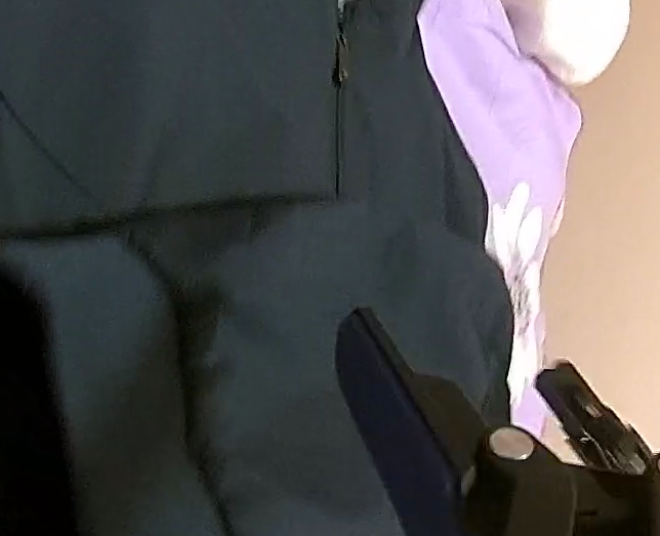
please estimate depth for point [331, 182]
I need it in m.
0.293 meters
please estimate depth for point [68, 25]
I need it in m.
0.140 meters
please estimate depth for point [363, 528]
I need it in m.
0.215 meters
